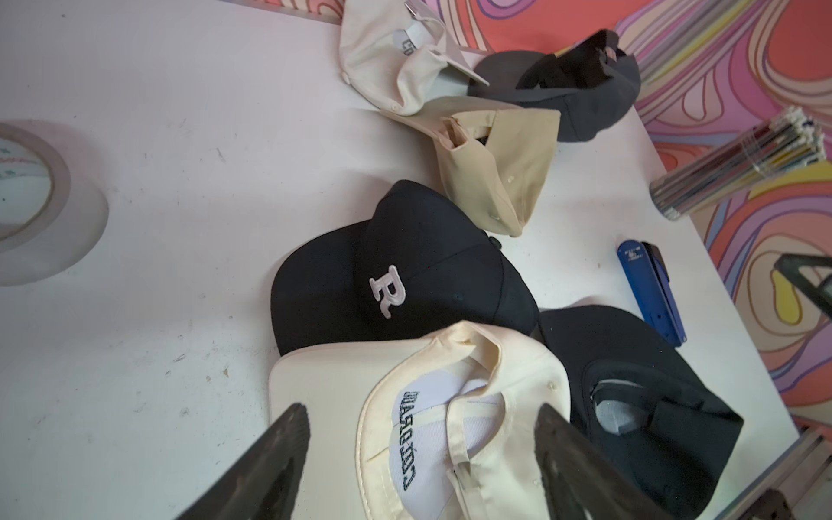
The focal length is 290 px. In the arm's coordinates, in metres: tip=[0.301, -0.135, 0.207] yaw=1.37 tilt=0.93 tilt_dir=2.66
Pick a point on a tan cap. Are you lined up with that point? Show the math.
Tan cap: pixel (492, 174)
Going straight down, the gripper lands at: (351, 404)
Offset right in the picture ~ 0.113 m
Offset up in the picture ~ 0.191 m
Picture right, in the arm's axes = (cos(yaw), sin(yaw)) = (cos(1.37), sin(1.37)) = (0.199, 0.980)
Picture up, in the arm's axes = (-sin(yaw), cos(yaw)) = (-0.980, 0.199)
Move = offset right * picture right + offset up * picture up = 0.113 * (0.199, 0.980) + 0.191 * (-0.980, 0.199) = (-0.165, 0.149) m
Goal = tip + move = (0.301, -0.135) + (-0.165, 0.149) = (0.136, 0.014) m
Distance to move = sqrt((-0.165)**2 + 0.149**2) = 0.222 m
Lined up (within 0.02 m)? 0.222 >= 0.02, so no
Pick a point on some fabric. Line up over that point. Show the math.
Fabric: pixel (408, 271)
Going straight down, the gripper lands at: (351, 404)
Offset right in the picture ~ 0.032 m
Offset up in the picture ~ 0.090 m
Picture right, in the arm's axes = (cos(yaw), sin(yaw)) = (cos(1.37), sin(1.37)) = (0.199, 0.980)
Picture up, in the arm's axes = (-sin(yaw), cos(yaw)) = (-0.980, 0.199)
Move = offset right * picture right + offset up * picture up = 0.032 * (0.199, 0.980) + 0.090 * (-0.980, 0.199) = (-0.082, 0.049) m
Goal = tip + move = (0.301, -0.135) + (-0.082, 0.049) = (0.219, -0.086) m
Distance to move = sqrt((-0.082)**2 + 0.049**2) = 0.096 m
Already lined up (within 0.02 m)? 0.096 >= 0.02, so no
